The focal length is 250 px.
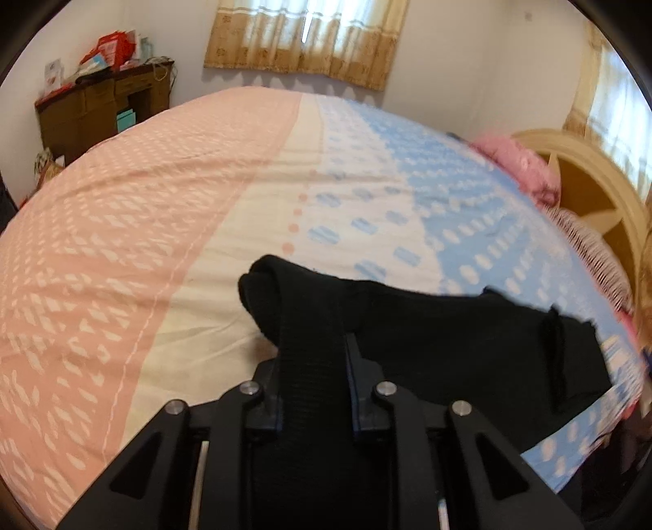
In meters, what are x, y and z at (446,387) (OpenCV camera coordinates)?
(0.087, 0.074, 0.140)

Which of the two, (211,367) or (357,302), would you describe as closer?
(211,367)

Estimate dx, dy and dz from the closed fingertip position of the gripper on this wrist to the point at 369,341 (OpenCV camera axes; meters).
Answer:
(0.033, 0.006, 0.023)

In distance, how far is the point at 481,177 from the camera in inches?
25.08

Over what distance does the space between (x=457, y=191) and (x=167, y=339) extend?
21.33 inches

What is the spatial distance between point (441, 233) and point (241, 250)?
25.0 cm

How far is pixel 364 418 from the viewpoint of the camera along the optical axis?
2.61 inches

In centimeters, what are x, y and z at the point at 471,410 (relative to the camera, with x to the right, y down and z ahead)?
(4.9, 4.3, 6.1)

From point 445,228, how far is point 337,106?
83.1cm

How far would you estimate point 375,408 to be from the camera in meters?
0.07

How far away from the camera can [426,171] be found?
18.40 inches

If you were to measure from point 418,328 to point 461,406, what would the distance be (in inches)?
4.10

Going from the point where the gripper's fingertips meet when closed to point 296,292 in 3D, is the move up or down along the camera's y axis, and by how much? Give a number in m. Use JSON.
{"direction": "up", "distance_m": 0.028}

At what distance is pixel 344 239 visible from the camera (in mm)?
234

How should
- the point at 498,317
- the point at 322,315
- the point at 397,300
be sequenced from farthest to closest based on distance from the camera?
1. the point at 498,317
2. the point at 397,300
3. the point at 322,315

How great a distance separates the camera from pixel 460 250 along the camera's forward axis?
28.1 centimetres

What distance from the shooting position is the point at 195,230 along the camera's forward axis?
0.19 metres

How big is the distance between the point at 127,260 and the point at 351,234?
0.20 meters

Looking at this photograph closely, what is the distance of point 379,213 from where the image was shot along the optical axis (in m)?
0.29

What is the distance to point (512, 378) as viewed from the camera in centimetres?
15.2

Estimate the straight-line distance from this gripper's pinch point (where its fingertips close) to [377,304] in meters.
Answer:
0.06

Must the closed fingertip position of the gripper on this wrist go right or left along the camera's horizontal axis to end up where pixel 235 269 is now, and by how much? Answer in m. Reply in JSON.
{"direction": "left", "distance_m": 0.059}

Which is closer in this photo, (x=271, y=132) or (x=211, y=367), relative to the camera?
(x=211, y=367)

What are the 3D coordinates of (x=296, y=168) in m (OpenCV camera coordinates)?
(-0.030, -0.151, 0.318)

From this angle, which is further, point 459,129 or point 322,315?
point 459,129

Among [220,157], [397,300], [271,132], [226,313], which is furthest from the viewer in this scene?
[271,132]

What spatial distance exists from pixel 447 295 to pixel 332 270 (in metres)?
0.10
